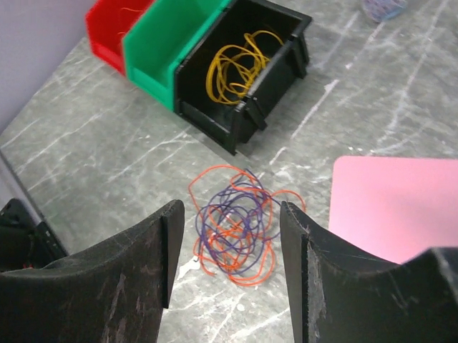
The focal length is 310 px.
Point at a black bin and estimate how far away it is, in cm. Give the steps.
Pixel: (234, 23)
Edges: (204, 35), (283, 95)
Apparent span = sqrt((283 - 204)^2 + (95 - 35)^2) = 99 px
Actual span ≈ 12.8 cm
Depth = focal length * actual span / apparent span = 310 * 12.8 / 99 = 40.1 cm
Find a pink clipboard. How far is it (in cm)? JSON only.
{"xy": [413, 204], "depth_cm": 32.8}
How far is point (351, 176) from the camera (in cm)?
35.8
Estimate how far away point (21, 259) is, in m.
0.452
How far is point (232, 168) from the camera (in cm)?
41.7
